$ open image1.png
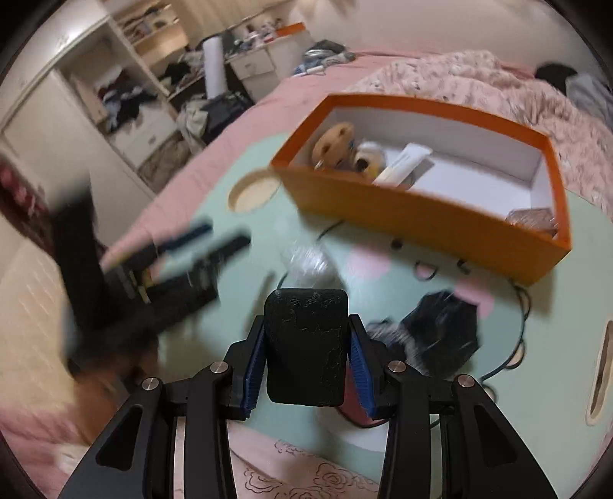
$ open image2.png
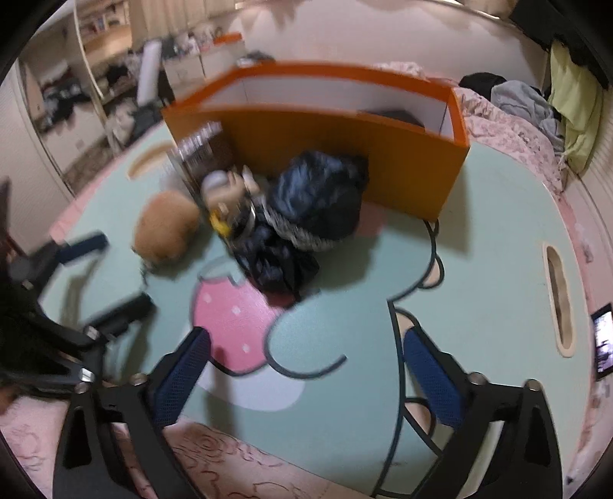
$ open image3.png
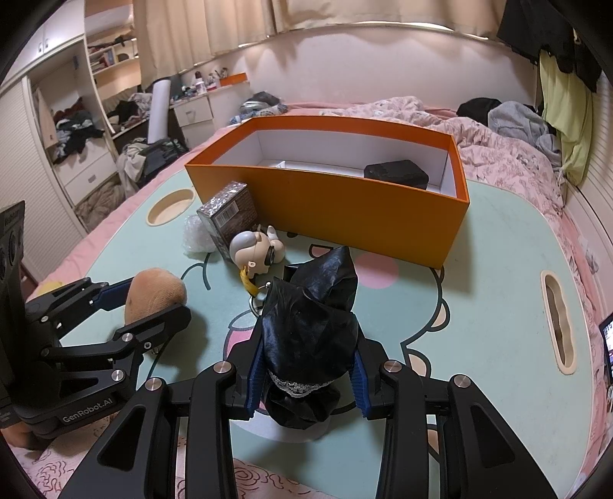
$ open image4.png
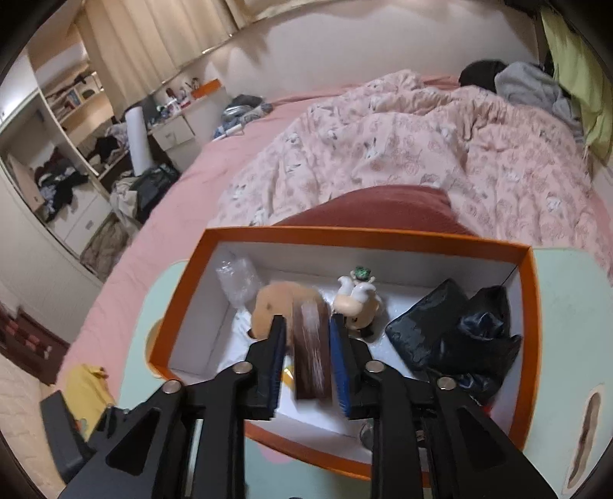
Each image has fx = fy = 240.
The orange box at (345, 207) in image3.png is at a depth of 15.8 cm.
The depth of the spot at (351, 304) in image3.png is 9.7 cm.
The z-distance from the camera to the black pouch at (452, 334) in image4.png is 9.3 cm.
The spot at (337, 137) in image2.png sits 12.4 cm from the camera.
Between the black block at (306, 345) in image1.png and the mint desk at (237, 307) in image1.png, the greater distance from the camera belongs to the mint desk.
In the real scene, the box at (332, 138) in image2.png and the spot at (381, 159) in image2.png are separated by 3.2 cm, point to point.
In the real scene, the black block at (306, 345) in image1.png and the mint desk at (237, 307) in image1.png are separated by 12.7 cm, point to point.
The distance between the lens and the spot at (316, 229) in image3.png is 18.8 cm.
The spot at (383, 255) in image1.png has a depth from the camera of 18.9 cm.
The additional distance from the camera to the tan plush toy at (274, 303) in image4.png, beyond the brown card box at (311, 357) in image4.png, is 5.1 cm.
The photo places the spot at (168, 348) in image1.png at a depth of 22.2 cm.
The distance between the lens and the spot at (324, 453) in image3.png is 9.6 cm.
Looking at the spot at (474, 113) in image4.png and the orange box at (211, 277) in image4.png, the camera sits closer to the orange box at (211, 277) in image4.png.
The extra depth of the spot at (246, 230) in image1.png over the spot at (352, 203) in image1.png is 7.4 cm.
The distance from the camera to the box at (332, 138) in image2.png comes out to 12.5 cm.
